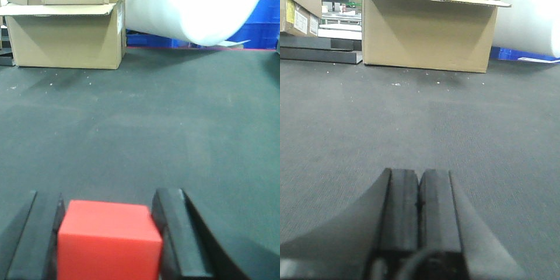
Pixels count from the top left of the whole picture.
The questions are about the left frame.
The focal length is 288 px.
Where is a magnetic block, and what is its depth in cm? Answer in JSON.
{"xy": [110, 241], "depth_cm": 8.8}
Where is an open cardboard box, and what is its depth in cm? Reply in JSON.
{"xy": [67, 38], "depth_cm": 112.3}
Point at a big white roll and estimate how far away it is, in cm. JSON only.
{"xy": [192, 17], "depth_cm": 107.1}
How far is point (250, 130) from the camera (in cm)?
68.1
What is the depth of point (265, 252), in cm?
7.4
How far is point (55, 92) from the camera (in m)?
0.97
